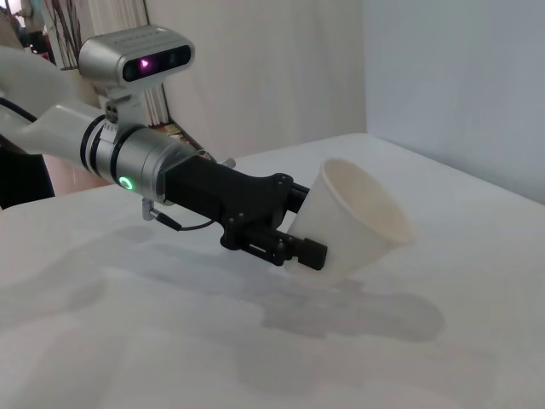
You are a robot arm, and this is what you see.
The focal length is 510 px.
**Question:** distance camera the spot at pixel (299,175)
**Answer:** Roughly 74.7 centimeters.

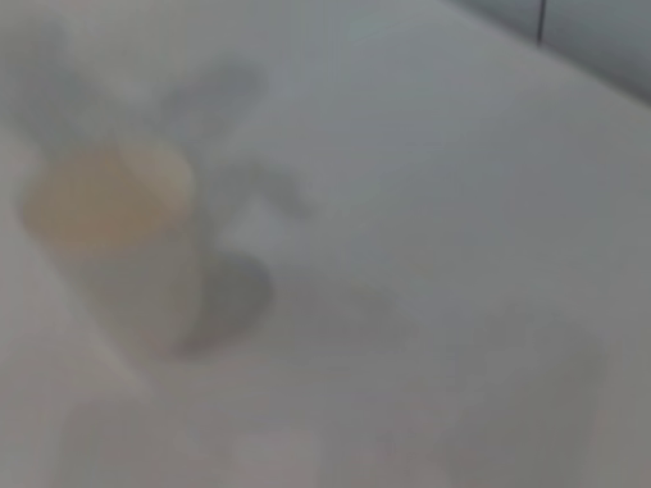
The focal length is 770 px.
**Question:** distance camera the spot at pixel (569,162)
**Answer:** Roughly 43.7 centimeters.

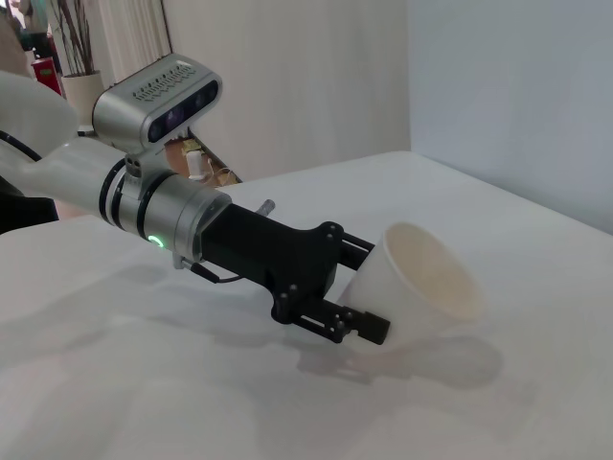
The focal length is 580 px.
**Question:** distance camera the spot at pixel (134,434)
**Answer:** Roughly 37.7 centimeters.

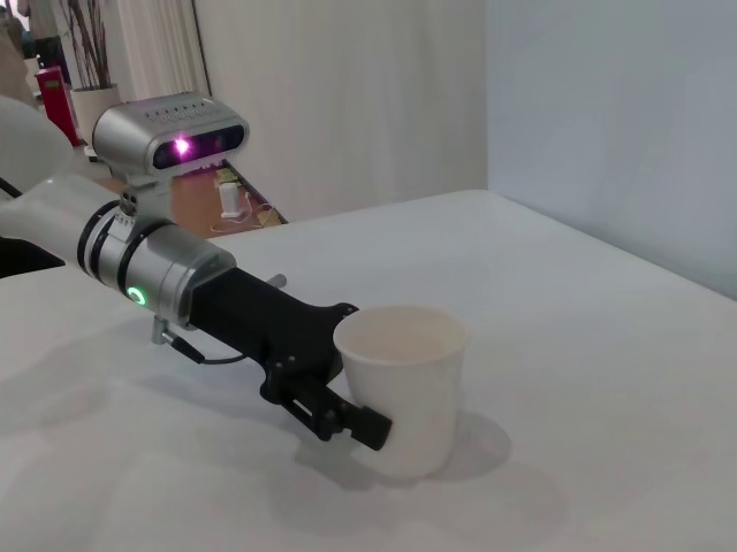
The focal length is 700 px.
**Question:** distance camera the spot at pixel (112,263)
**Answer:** Roughly 40.6 centimeters.

